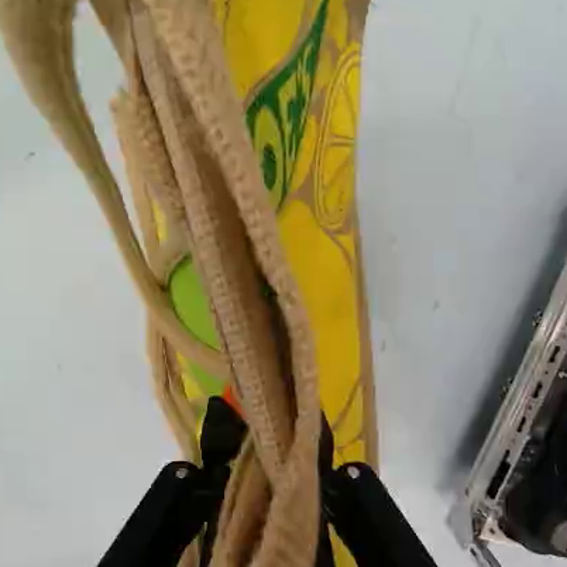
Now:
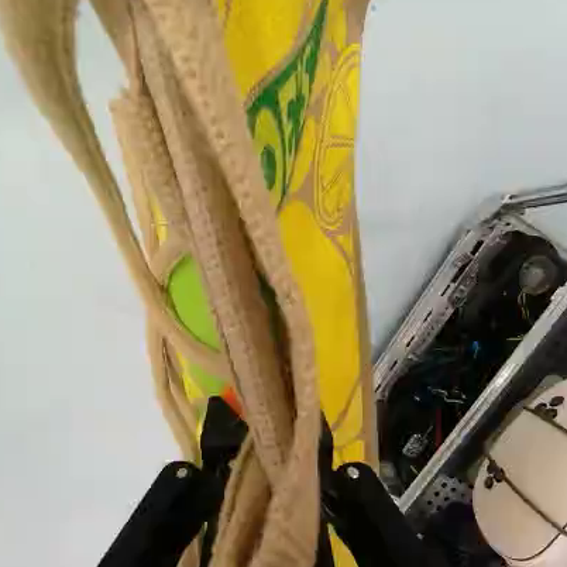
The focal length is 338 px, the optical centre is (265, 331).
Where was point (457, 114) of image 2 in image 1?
[541, 52]
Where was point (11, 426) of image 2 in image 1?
[75, 547]
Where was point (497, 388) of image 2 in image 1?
out of view
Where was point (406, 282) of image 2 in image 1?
[519, 276]
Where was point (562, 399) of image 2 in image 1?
out of view
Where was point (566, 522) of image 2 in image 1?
out of view
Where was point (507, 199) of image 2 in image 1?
out of view
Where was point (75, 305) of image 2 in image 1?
[117, 396]
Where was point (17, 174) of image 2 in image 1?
[20, 261]
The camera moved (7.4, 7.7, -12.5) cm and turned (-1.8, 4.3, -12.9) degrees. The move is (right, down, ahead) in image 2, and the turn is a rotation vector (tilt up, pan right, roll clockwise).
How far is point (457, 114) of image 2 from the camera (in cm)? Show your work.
Match in image 1: (541, 52)
Lens distortion: too large to triangulate
Estimated depth ~ 56.3 cm
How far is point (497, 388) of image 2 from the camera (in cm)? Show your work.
Match in image 1: out of view, so can't triangulate
Estimated depth ~ 34.0 cm
